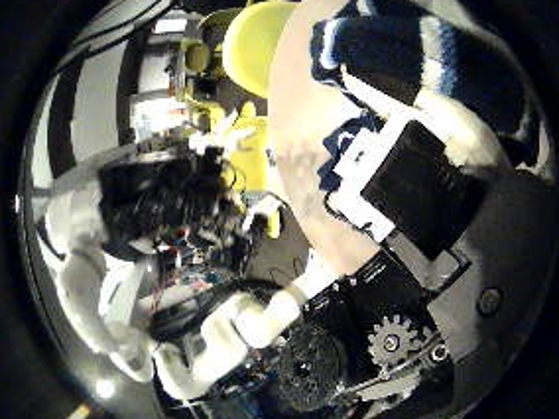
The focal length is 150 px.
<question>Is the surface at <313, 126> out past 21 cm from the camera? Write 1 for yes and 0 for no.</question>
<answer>1</answer>
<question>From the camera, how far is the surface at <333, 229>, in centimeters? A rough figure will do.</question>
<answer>33</answer>
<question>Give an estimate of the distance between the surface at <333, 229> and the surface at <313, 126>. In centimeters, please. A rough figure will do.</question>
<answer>23</answer>
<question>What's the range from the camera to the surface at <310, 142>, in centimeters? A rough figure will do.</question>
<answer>31</answer>
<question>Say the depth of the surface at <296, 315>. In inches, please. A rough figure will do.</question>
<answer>14</answer>
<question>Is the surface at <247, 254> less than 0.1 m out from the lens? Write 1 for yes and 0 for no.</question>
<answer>0</answer>
